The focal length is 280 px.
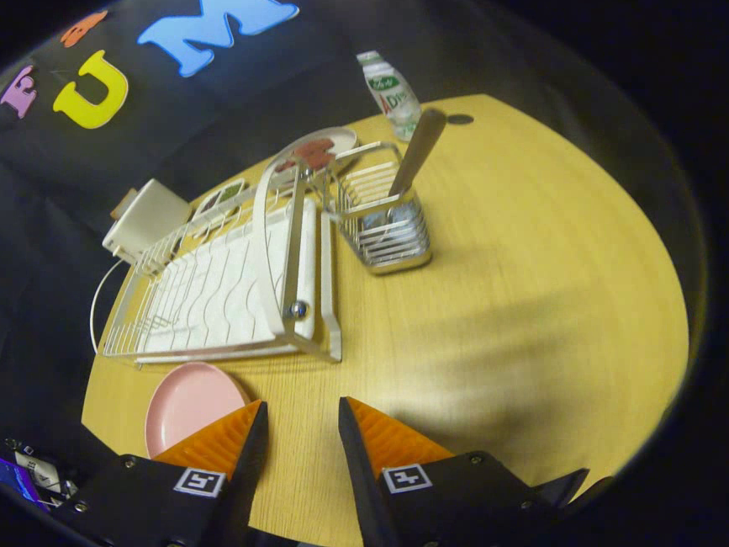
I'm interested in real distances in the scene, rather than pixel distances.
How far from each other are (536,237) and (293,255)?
0.753 ft

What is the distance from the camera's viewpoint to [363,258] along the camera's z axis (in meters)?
0.253

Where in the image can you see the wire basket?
[383, 221]

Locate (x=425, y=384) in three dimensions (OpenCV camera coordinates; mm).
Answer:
(49, 93, 190)

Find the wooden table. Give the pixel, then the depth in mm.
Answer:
(514,318), 197 mm

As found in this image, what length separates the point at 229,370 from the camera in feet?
0.869

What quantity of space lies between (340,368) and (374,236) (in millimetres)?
135

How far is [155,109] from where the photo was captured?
450 millimetres

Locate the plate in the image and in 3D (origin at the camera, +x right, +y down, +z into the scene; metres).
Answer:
(190, 401), at (-0.202, 0.177, 0.247)

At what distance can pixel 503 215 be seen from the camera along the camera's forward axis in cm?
26.5

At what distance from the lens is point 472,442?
145 millimetres

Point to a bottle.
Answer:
(389, 91)

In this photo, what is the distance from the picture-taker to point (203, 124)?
0.535 m

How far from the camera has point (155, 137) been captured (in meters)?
0.523

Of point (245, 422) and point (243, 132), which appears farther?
point (243, 132)

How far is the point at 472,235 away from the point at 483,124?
1.075ft

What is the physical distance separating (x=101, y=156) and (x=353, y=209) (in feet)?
3.087

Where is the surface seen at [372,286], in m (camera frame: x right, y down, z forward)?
(0.009, 0.014, 0.269)

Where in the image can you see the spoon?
(417, 153)

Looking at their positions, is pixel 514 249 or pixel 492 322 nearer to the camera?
pixel 492 322

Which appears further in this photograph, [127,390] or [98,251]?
[98,251]

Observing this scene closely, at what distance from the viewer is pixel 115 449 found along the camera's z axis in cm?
22.8

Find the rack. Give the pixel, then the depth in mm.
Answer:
[227, 284], 355 mm
